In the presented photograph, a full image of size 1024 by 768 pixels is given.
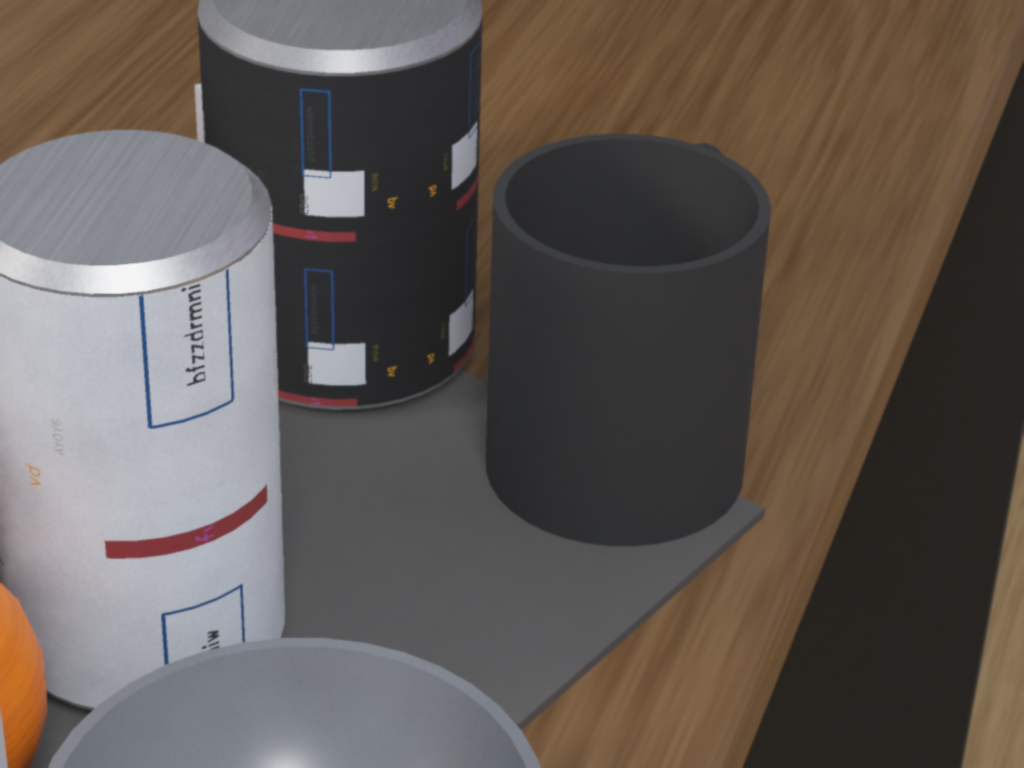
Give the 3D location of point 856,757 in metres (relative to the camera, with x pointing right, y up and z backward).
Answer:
(0.204, -0.221, -1.414)

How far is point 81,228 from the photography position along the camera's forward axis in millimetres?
497

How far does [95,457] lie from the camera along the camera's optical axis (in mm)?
507

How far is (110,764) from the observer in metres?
0.51

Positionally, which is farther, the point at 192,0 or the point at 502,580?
the point at 192,0

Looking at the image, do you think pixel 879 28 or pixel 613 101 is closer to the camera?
pixel 613 101

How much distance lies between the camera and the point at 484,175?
77.4cm

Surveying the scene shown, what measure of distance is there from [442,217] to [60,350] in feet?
0.53

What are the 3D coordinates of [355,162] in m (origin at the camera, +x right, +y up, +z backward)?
(-0.040, 0.056, -0.608)

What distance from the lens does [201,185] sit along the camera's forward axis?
51.3 centimetres

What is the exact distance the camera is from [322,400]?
2.131 ft

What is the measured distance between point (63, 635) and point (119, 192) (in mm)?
103

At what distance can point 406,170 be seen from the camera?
615mm

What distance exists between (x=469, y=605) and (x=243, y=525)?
0.08 meters

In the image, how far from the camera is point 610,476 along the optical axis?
0.60 meters

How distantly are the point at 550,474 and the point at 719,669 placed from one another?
0.07 m

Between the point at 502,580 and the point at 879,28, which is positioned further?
the point at 879,28

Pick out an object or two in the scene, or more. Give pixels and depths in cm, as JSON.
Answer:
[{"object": "mug", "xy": [619, 344], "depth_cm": 57.7}]
